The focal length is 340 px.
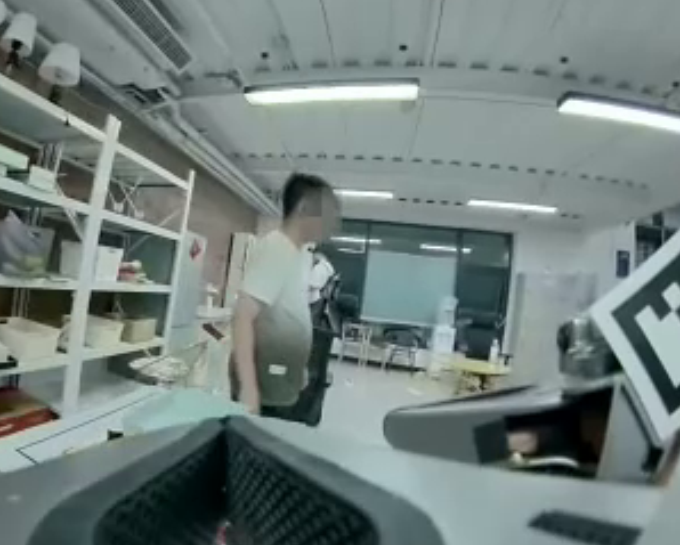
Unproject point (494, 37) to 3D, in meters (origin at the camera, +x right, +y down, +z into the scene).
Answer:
(1.152, -1.533, 2.144)

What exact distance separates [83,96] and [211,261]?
293.6 centimetres

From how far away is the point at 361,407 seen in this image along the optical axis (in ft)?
12.588

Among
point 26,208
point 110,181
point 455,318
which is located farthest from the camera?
point 455,318

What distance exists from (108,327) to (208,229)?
2.798 meters

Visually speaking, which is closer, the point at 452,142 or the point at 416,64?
the point at 416,64

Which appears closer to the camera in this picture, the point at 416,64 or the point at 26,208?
the point at 26,208

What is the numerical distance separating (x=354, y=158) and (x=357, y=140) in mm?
515

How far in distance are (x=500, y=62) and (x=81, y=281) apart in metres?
3.189

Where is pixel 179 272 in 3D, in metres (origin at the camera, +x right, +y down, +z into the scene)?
(-1.305, 0.010, 2.625)

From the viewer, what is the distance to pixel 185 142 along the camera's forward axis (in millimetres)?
3128

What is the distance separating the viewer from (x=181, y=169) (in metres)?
3.521

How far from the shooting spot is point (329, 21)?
207.2cm

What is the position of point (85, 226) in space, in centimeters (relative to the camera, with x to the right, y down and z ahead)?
(-134.3, -24.4, 149.3)

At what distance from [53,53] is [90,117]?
3.489 ft

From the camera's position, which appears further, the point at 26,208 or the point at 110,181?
the point at 110,181

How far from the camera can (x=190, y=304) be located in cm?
293.8

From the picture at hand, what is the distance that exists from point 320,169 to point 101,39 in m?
3.149

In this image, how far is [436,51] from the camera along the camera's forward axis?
234.9 centimetres

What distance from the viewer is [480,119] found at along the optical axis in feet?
10.728

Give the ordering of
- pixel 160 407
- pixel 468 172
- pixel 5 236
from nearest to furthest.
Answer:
pixel 160 407
pixel 5 236
pixel 468 172

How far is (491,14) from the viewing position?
1.936 m

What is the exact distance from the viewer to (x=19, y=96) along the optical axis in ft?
3.104
